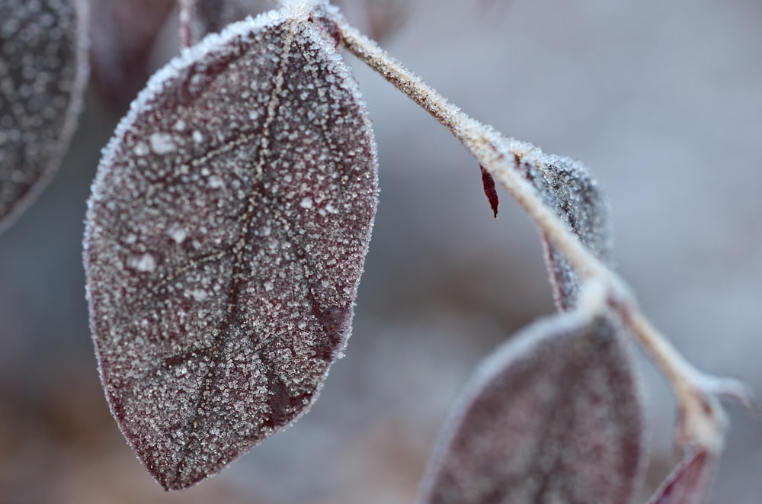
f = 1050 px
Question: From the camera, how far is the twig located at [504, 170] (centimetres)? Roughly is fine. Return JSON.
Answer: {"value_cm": 9}

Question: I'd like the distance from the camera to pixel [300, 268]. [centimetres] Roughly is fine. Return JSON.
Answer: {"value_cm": 10}

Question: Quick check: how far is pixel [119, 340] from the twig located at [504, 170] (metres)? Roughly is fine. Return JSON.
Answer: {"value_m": 0.04}

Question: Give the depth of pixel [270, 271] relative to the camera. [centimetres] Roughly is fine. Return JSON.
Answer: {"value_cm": 9}

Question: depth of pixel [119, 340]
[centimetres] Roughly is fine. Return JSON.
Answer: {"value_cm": 9}

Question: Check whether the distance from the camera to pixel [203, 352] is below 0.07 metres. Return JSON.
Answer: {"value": false}

